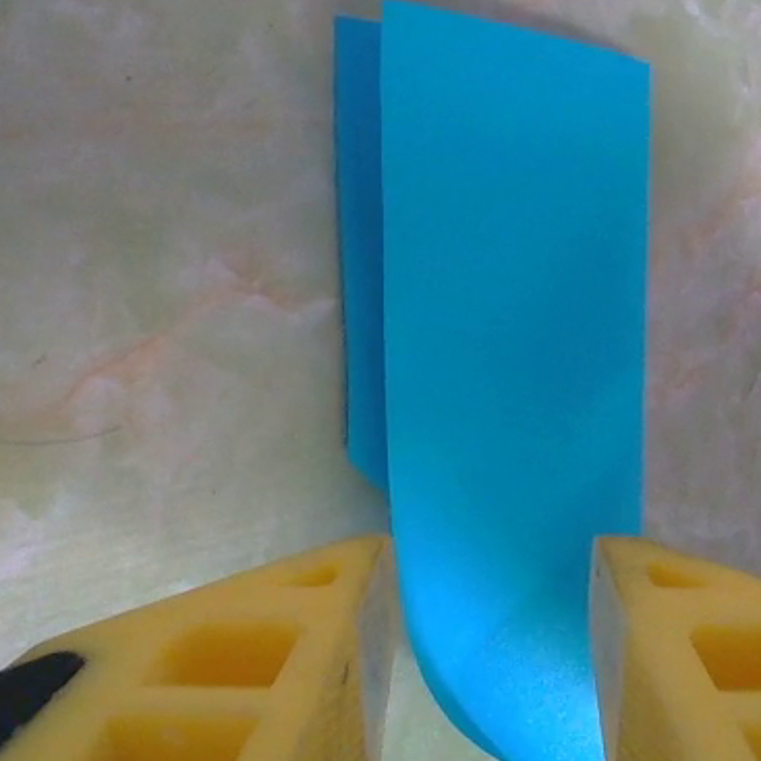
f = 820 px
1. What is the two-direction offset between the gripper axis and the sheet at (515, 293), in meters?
Right 0.005 m / down 0.032 m.
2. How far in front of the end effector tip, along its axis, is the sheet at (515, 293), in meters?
0.106 m.
